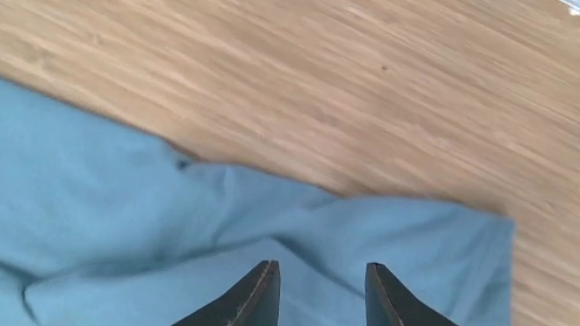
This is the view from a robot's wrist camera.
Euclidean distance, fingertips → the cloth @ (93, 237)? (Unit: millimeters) Roughly 196 mm.
